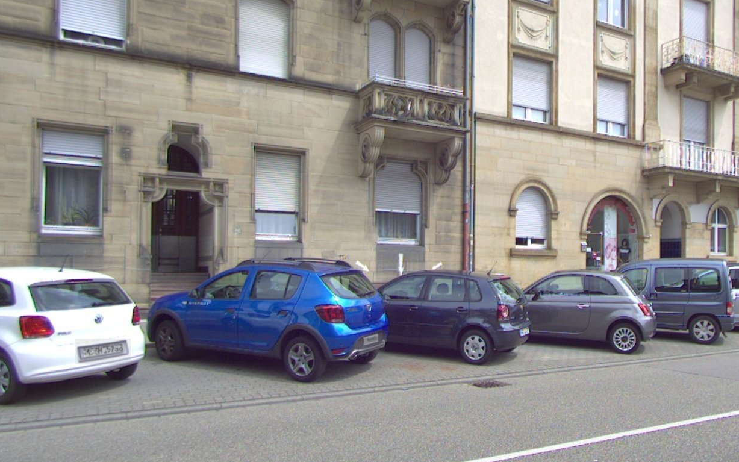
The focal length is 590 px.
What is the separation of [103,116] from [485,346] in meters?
9.09

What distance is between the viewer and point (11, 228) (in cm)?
1233

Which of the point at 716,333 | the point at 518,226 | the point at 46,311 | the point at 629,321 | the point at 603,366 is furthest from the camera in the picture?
the point at 518,226

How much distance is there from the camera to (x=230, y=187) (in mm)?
14032

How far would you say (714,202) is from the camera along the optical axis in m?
21.7

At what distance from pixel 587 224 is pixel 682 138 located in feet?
15.2

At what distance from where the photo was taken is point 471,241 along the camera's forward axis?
54.7 ft

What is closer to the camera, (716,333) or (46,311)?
(46,311)

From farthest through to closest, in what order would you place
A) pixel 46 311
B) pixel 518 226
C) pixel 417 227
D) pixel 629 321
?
pixel 518 226 → pixel 417 227 → pixel 629 321 → pixel 46 311

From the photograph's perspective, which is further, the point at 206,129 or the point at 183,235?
the point at 183,235

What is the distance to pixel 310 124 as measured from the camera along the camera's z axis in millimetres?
14894

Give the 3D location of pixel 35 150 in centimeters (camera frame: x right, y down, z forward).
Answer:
(-657, -150, 1269)

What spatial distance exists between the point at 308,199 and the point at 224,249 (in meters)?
2.31

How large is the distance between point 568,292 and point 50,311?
8.56 meters

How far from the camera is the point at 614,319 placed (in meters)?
10.8

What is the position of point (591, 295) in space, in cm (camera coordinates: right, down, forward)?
(432, 119, 1110)

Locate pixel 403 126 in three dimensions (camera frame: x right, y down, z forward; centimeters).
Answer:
(88, -251, 1501)

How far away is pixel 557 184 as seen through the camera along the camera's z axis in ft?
59.4

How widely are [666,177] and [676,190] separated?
1800 mm

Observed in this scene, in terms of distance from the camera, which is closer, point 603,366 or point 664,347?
point 603,366

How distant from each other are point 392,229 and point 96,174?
7.22 meters

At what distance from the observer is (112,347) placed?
303 inches

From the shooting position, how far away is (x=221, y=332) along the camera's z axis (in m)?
9.03
